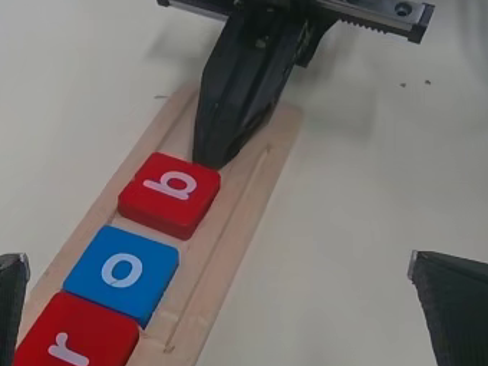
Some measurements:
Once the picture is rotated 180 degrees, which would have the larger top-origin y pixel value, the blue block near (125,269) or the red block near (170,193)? the red block
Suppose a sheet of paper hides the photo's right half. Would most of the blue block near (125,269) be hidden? no
